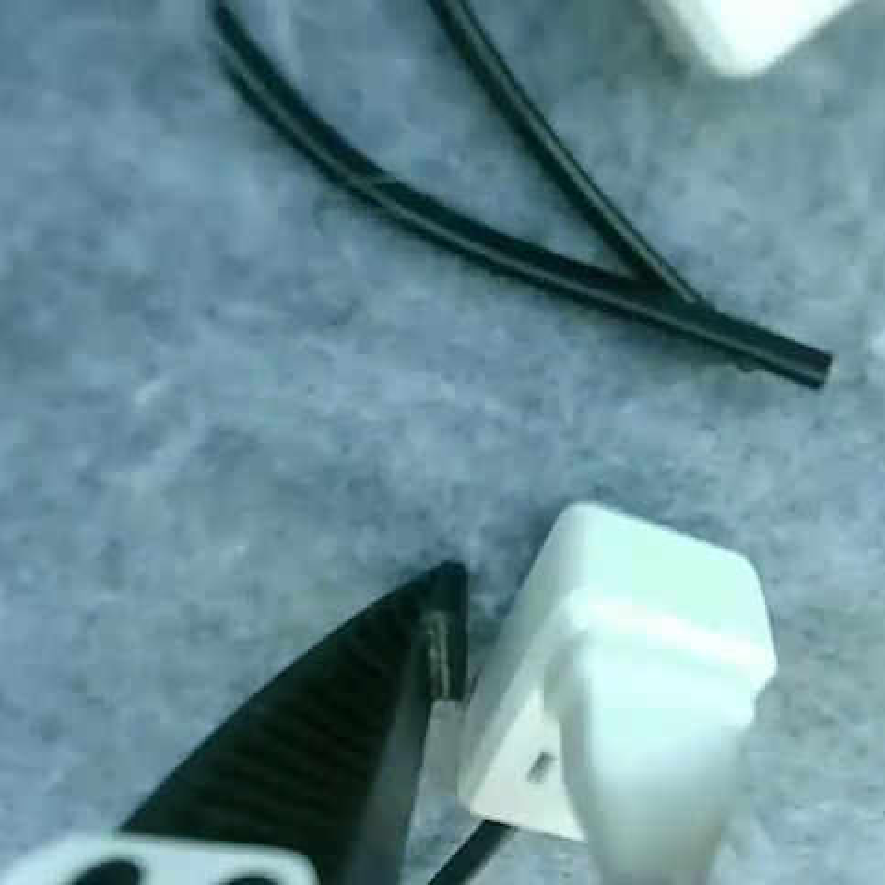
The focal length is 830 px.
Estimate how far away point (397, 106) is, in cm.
8.6
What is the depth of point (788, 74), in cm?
8.5
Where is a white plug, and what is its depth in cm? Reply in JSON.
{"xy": [627, 673], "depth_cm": 9.3}
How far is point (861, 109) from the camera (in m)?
0.09
